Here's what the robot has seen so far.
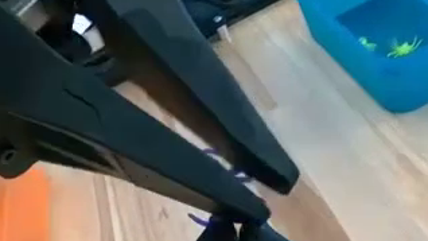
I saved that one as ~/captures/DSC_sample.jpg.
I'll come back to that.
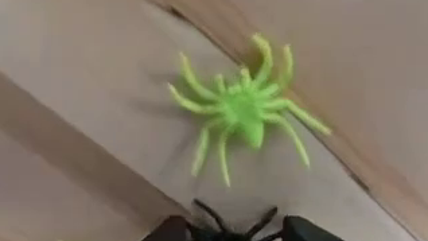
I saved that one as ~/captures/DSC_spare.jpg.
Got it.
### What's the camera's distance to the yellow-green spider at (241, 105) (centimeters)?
9.3 centimetres.

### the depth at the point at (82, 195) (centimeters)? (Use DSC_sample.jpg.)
43.8 centimetres.

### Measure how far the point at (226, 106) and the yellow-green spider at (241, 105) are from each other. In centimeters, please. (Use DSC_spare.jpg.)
0.3 centimetres.

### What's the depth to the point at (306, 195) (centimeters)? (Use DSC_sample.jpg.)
34.4 centimetres.

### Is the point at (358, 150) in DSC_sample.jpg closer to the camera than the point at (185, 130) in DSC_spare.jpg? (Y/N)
N.

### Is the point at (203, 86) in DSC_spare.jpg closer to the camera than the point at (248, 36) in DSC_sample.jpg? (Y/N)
Y.

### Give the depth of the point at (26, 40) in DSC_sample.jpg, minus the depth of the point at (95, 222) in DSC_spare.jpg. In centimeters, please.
-2.1 centimetres.

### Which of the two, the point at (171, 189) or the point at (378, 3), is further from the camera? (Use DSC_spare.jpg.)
The point at (171, 189).

